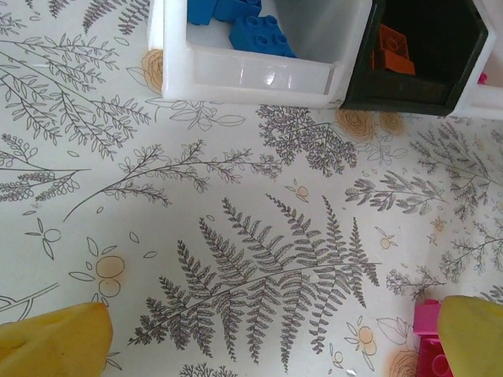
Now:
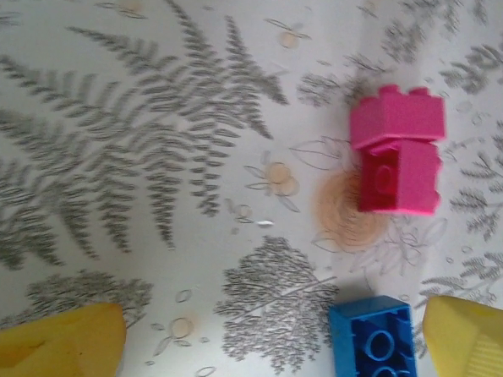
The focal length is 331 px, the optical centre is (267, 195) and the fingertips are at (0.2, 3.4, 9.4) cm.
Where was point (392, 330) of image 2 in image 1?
out of view
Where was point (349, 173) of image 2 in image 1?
[411, 352]
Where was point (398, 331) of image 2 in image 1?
out of view
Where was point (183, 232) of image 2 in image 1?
[296, 360]
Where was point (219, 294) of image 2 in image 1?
out of view
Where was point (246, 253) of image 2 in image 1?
out of view
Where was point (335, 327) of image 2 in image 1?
out of view
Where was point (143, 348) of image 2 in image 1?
out of view
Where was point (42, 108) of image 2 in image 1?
[235, 238]
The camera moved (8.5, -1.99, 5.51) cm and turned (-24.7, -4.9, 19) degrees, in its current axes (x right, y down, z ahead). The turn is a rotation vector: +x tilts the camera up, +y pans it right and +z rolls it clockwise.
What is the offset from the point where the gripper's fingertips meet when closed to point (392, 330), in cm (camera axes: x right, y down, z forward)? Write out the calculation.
Match in image 1: out of view, so can't triangulate
Depth by eye: about 15.5 cm
Right of the camera = (x - centre x) * depth / focal length = (392 - 267) * 15.5 / 331 = 5.9 cm
Down from the camera = (y - centre y) * depth / focal length = (330 - 195) * 15.5 / 331 = 6.3 cm
From the fingertips = (right, down, depth) - fingertips = (5.9, 6.3, 15.5) - (0.2, 3.4, 9.4) = (5.7, 2.9, 6.1) cm
Between the fingers? no
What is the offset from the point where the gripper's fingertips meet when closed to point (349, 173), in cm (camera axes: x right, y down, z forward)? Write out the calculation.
Match in image 1: (411, 352)
Lens distortion: small
With the camera's turn undone = (411, 352) rotated by (24.7, 4.9, -19) degrees = (454, 148)
Disparity in x = 454 - 349 = 105 px
Pixels from centre = 454 - 267 = 187 px
Depth = (focal length * move right - pixels from centre * move ahead) / disparity = (331 * 8.5 - 187 * 5.51) / 105 = (2813.5 - 1030.37) / 105 = 1783.13 / 105 = 17.0 cm
Right of the camera = (x - centre x) * depth / focal length = (349 - 267) * 17.0 / 331 = 4.2 cm
Down from the camera = (y - centre y) * depth / focal length = (173 - 195) * 17.0 / 331 = -1.1 cm
From the fingertips = (right, down, depth) - fingertips = (4.2, -1.1, 17.0) - (0.2, 3.4, 9.4) = (4.0, -4.5, 7.6) cm
Between the fingers? no
